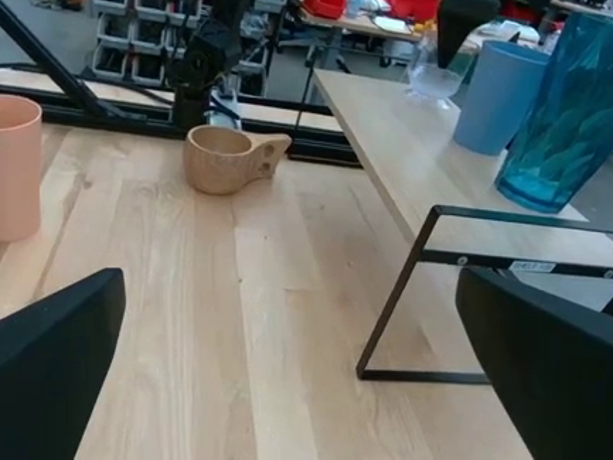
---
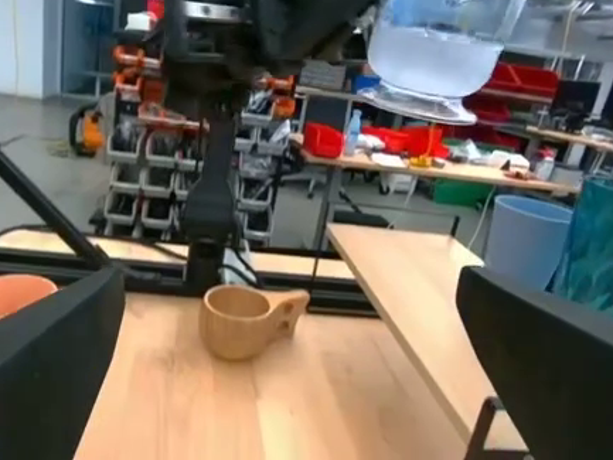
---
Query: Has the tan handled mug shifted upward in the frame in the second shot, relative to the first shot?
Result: no
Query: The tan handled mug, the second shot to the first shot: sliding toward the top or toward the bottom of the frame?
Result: toward the top
